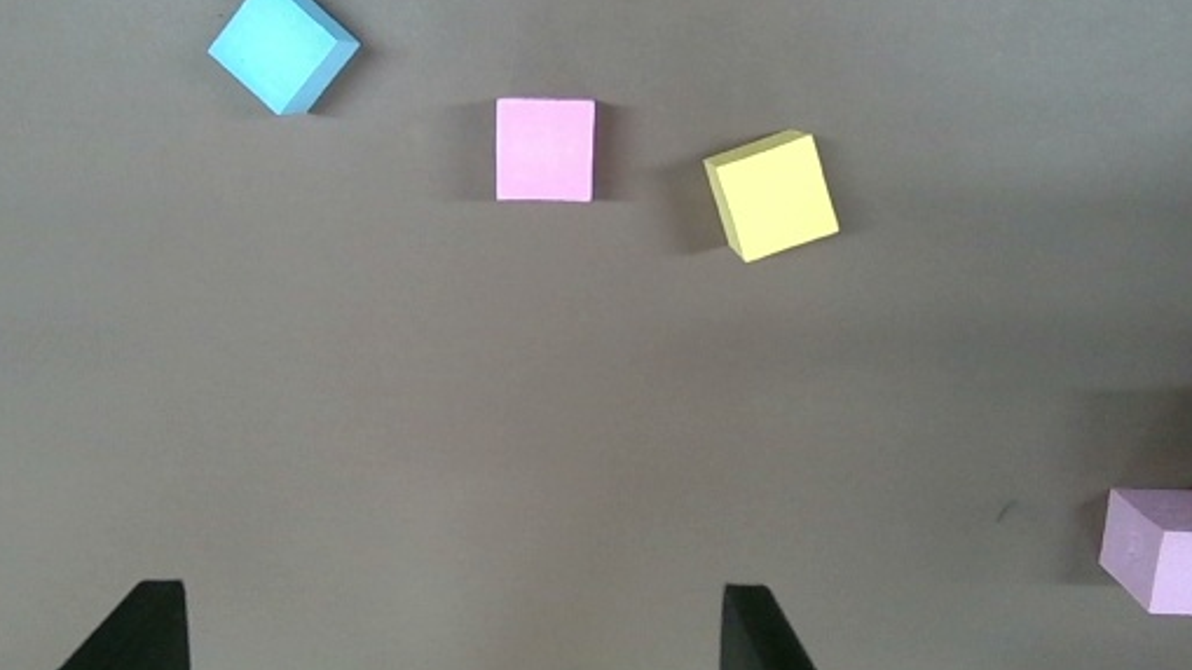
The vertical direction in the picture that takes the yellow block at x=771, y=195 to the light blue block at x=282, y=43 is up.
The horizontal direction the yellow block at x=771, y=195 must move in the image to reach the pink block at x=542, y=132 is left.
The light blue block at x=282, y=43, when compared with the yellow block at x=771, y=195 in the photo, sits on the left.
